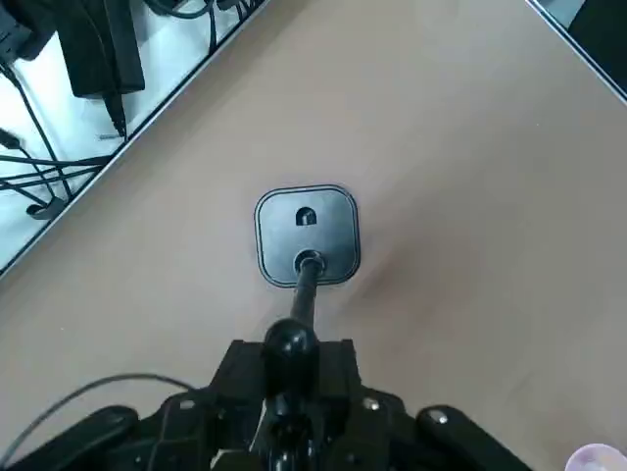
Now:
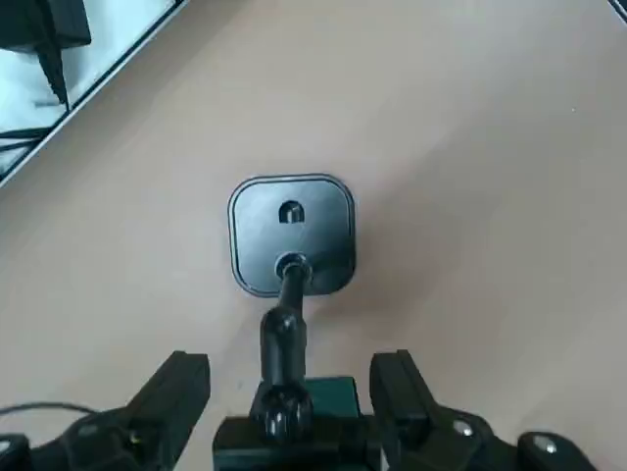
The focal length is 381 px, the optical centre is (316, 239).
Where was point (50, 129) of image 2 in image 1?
[111, 156]
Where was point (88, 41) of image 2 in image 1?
[142, 87]
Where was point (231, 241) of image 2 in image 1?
[257, 242]
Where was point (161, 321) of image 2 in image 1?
[200, 310]
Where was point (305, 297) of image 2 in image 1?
[318, 286]
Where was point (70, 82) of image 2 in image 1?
[127, 120]
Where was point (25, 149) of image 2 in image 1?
[92, 173]
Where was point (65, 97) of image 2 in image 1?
[124, 131]
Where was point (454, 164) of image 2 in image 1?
[438, 173]
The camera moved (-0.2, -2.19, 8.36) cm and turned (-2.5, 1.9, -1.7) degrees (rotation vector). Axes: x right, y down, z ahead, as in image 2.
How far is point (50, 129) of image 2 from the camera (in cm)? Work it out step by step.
In image 1: (111, 156)
Lens distortion: small
Corrected for the turn = (111, 156) rotated by (2.5, -1.9, 1.7) degrees = (95, 130)
Shift in x = 95 - 50 = 45 px
Pixels from centre = 95 - 316 = -221 px
Depth = (focal length * move right - pixels from centre * move ahead) / shift = (381 * (-0.2) - (-221) * 8.36) / 45 = (-76.2 - (-1847.56)) / 45 = 1771.36 / 45 = 39.4 cm
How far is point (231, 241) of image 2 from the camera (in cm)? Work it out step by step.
In image 1: (257, 242)
Lens distortion: small
Corrected for the turn = (257, 242) rotated by (2.5, -1.9, 1.7) degrees = (244, 223)
Shift in y = 223 - 241 = -18 px
Pixels from centre = 223 - 239 = -16 px
Depth = (focal length * move down - pixels from centre * move ahead) / shift = (381 * (-2.19) - (-16) * 8.36) / (-18) = (-834.39 - (-133.76)) / (-18) = -700.63 / (-18) = 38.9 cm
